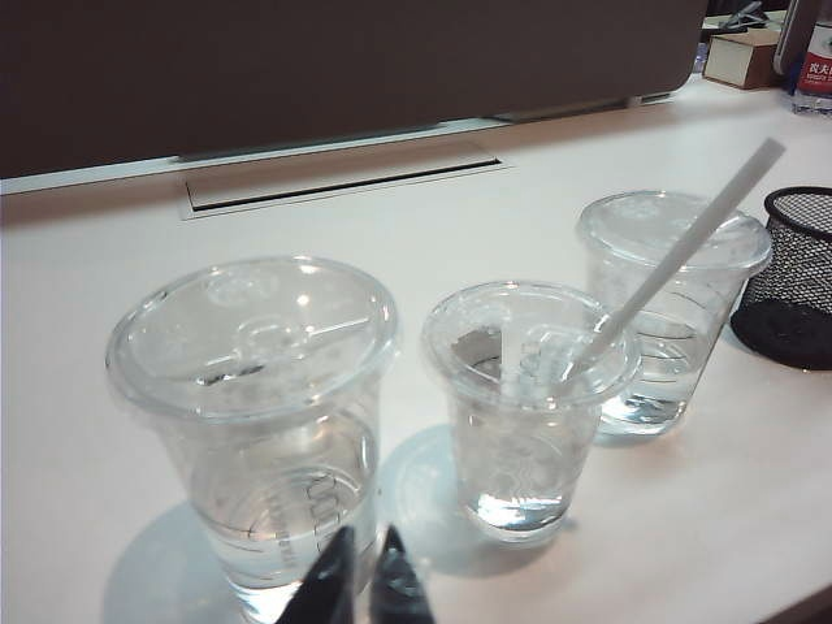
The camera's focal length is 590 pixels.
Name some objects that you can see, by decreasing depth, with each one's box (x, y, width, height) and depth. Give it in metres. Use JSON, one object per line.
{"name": "brown cardboard box", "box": [703, 29, 78, 61], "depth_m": 1.040}
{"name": "black mesh pen holder", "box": [731, 187, 101, 183], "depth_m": 0.407}
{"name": "clear plastic cup", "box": [577, 191, 194, 243], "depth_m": 0.309}
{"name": "clear plastic cup", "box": [422, 282, 216, 263], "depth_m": 0.256}
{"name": "white straw", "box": [563, 138, 222, 243], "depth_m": 0.208}
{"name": "clear plastic cup", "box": [107, 257, 291, 366], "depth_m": 0.176}

